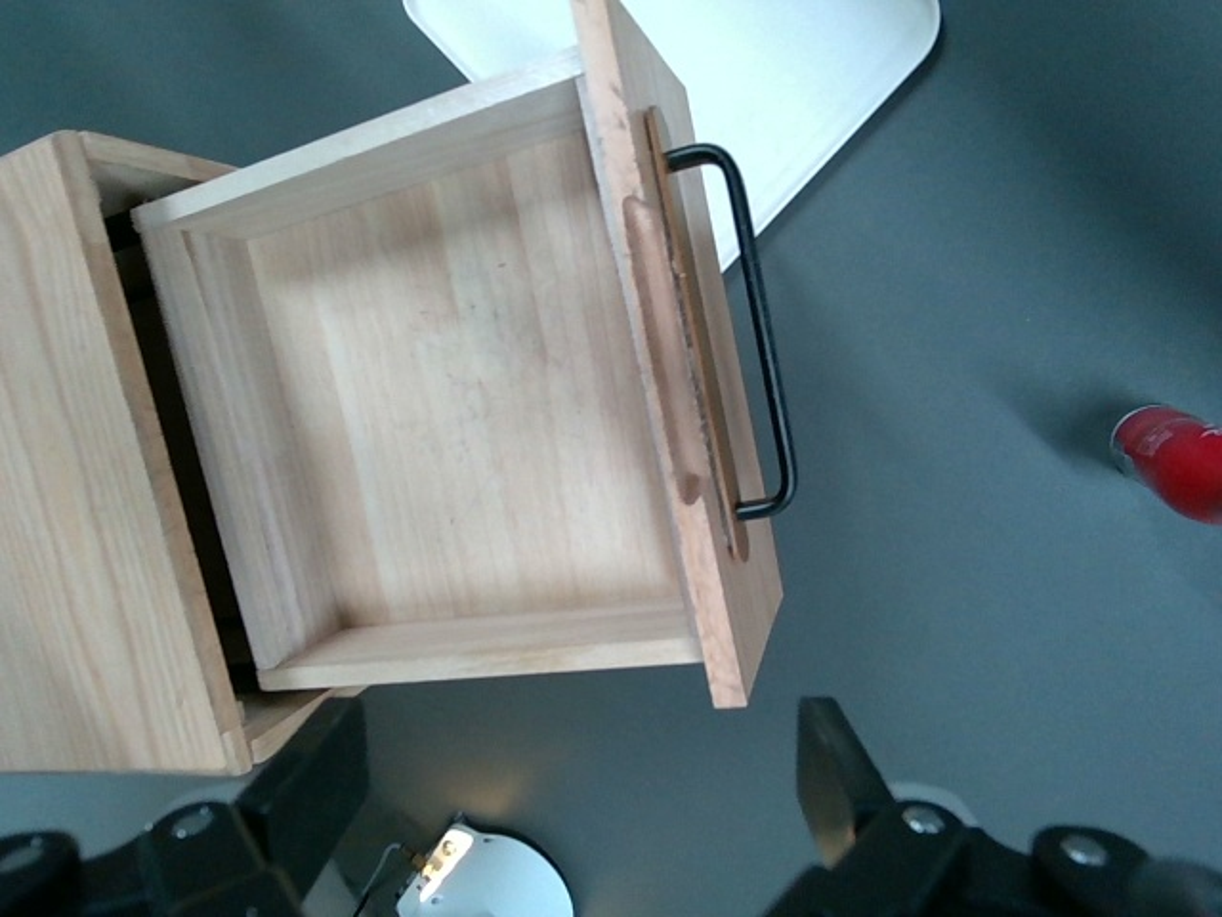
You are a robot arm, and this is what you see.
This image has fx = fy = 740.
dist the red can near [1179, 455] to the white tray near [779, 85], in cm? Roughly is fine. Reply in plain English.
It comes to 36 cm.
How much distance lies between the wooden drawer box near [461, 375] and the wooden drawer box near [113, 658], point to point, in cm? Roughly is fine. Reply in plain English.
Just about 25 cm.
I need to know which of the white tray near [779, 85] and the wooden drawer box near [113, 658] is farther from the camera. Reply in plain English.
The white tray is farther.
